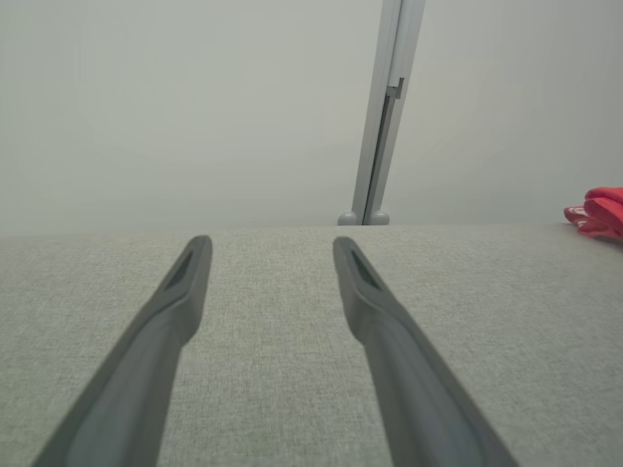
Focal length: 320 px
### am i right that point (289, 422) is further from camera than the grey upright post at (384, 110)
No

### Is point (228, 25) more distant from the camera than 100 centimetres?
No

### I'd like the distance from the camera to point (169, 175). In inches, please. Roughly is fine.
Roughly 23 inches.

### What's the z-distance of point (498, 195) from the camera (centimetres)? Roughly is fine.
About 73 centimetres from the camera.

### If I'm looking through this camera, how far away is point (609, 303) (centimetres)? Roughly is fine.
27 centimetres, roughly.

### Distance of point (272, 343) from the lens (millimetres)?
I'd estimate 207 millimetres.

